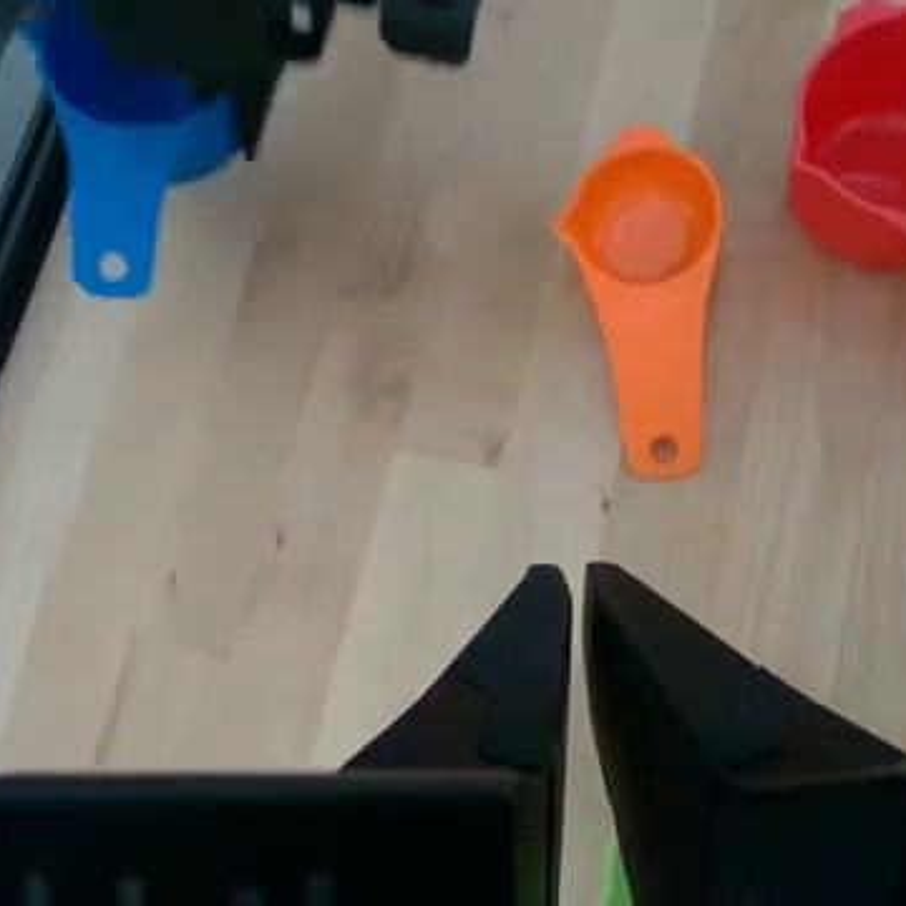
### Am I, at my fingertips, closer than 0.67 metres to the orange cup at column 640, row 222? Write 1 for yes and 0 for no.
1

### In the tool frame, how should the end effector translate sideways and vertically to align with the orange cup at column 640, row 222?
right: 0.047 metres; up: 0.033 metres

